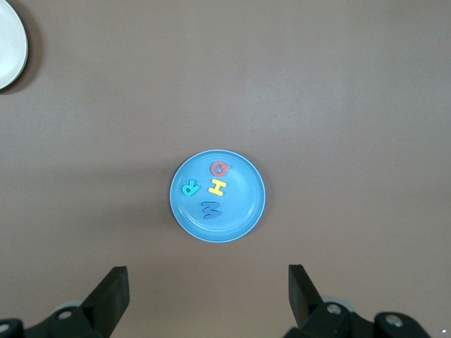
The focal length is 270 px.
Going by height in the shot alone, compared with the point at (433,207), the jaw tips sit lower.
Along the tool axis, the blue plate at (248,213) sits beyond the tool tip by 412mm.
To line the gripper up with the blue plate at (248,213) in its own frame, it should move 60mm right and 80mm down.
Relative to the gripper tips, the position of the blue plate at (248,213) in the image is higher.
